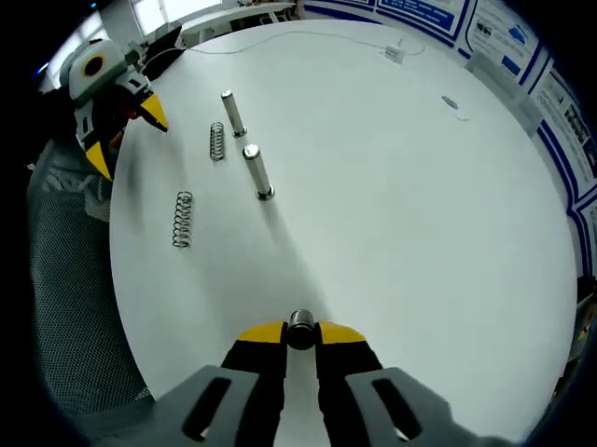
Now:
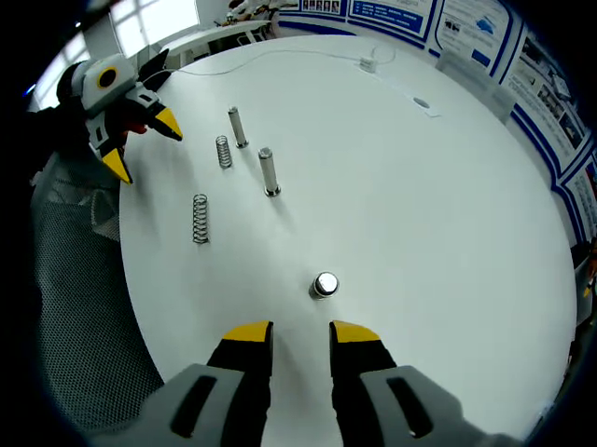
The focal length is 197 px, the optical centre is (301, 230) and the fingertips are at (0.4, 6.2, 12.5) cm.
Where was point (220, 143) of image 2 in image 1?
[215, 131]
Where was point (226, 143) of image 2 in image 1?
[221, 132]
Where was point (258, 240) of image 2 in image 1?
[244, 247]
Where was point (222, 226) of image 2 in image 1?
[207, 228]
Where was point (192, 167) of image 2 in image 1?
[184, 156]
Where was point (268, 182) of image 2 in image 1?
[258, 184]
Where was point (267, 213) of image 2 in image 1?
[256, 218]
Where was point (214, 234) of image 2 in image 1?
[197, 237]
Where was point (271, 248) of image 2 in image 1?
[258, 255]
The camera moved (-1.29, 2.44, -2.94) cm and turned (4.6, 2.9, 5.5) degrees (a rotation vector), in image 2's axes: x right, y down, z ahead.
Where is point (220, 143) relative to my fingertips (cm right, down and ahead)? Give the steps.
Match in image 1: (215, 131)
Lens distortion: too large to triangulate
Estimated depth ≈ 22.2 cm
Right of the camera ≈ -10.5 cm
Down from the camera ≈ -11.2 cm
Offset = (right, down, depth) - fingertips = (-10.5, -11.2, 22.2) - (0.4, 6.2, 12.5) = (-10.9, -17.4, 9.7) cm
Would the fingertips close on that exact spot? no
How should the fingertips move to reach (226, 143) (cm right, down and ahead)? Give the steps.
Match in image 1: (221, 132)
Lens distortion: too large to triangulate
Estimated depth ≈ 22.3 cm
Right of the camera ≈ -9.7 cm
Down from the camera ≈ -11.2 cm
Offset = (right, down, depth) - fingertips = (-9.7, -11.2, 22.3) - (0.4, 6.2, 12.5) = (-10.1, -17.4, 9.8) cm
Would the fingertips close on that exact spot? no
